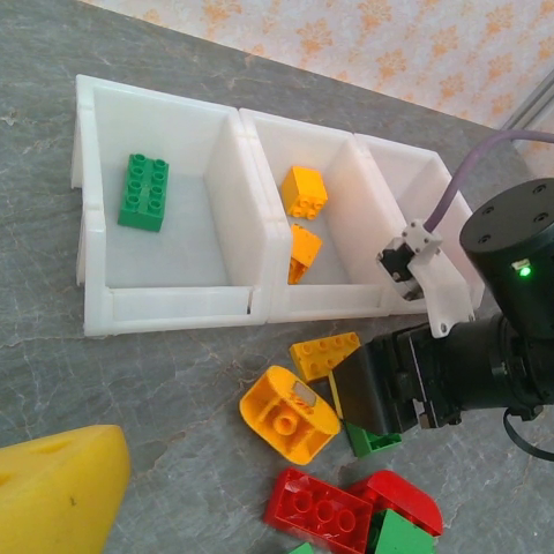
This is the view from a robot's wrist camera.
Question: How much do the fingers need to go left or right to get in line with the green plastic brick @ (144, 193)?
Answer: Left 16.2 cm

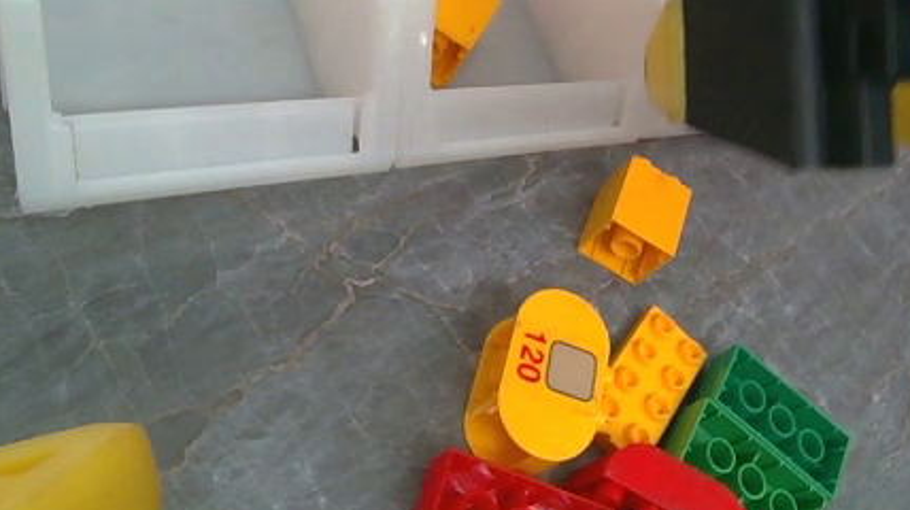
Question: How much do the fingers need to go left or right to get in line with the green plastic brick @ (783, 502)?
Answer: Right 8.8 cm

